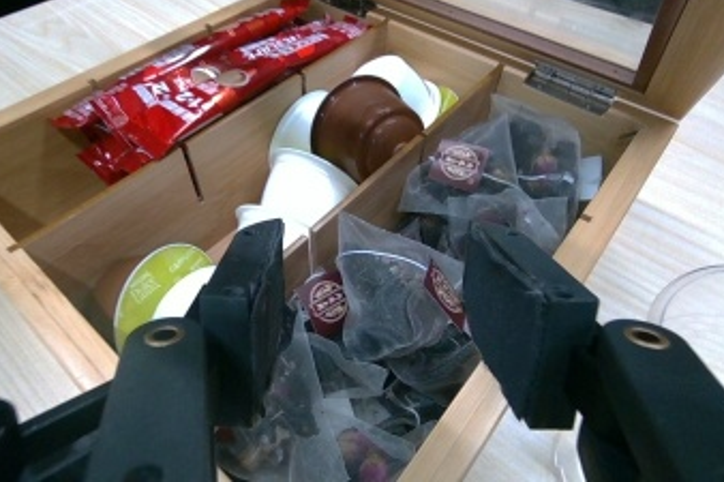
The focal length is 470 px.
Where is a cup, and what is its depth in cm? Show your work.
Position in the image: (367, 123)
Opposite edges: (324, 156), (397, 93)
Size in the image = sqrt((397 - 324)^2 + (156 - 93)^2) = 96 px
Actual size ≈ 4.2 cm
Depth = focal length * actual size / size in the image = 470 * 4.2 / 96 = 20.6 cm
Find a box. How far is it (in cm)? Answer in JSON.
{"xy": [28, 208], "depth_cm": 22.2}
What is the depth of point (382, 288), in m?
0.154
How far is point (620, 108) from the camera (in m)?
0.203
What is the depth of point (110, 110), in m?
0.199
